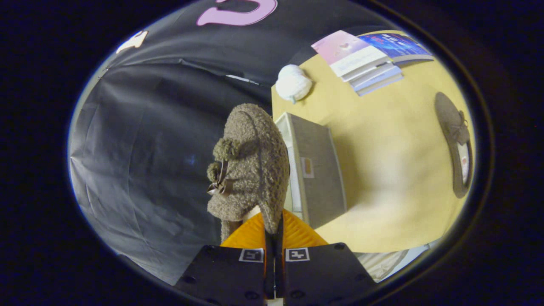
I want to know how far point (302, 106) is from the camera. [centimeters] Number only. 46.1
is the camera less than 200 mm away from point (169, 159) No.
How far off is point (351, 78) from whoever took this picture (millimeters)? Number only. 232
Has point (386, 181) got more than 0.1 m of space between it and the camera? Yes.
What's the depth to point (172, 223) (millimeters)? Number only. 451
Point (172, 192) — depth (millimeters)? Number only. 468
